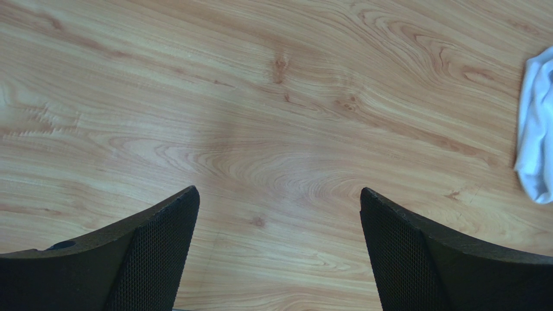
Tell me whether the white cloth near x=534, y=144 is left or right of the end effector. right
In the direction the gripper is pointing, how far off is the white cloth? 7.3 in
